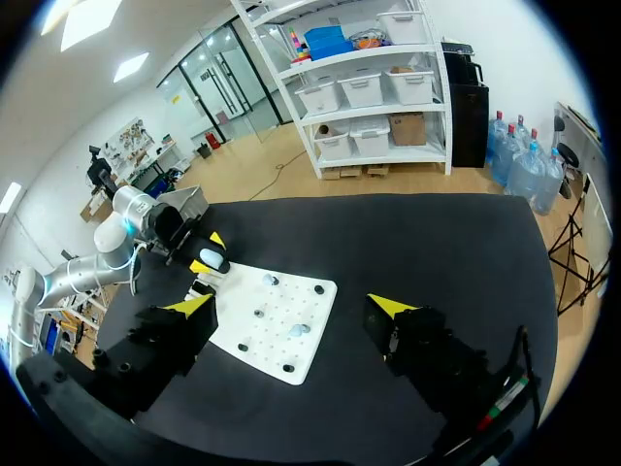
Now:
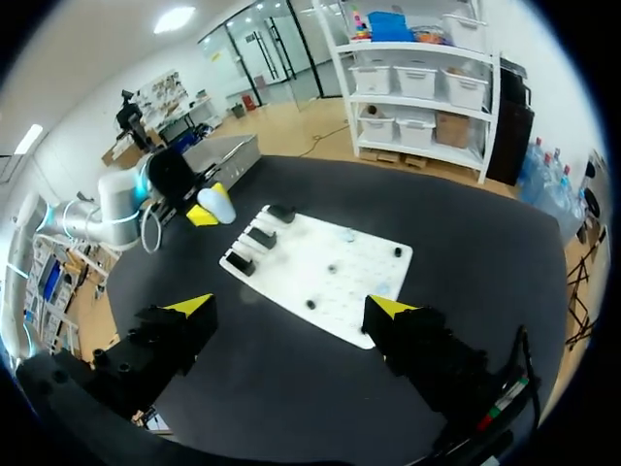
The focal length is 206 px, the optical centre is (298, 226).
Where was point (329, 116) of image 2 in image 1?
[288, 142]
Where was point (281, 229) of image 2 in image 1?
[221, 279]
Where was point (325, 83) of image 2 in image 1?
[281, 109]
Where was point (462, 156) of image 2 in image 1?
[423, 153]
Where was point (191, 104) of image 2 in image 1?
[158, 150]
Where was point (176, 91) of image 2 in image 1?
[142, 139]
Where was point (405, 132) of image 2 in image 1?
[361, 143]
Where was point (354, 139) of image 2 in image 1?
[314, 162]
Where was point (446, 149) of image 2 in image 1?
[406, 149]
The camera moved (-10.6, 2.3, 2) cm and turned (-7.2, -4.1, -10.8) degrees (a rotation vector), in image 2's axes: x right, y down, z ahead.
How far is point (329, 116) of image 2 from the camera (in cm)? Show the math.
Same point in image 1: (288, 142)
Lens distortion: too large to triangulate
Depth by eye ≈ 256.1 cm
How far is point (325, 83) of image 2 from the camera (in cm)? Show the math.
Same point in image 1: (281, 109)
Lens distortion: too large to triangulate
Depth by eye ≈ 300.2 cm
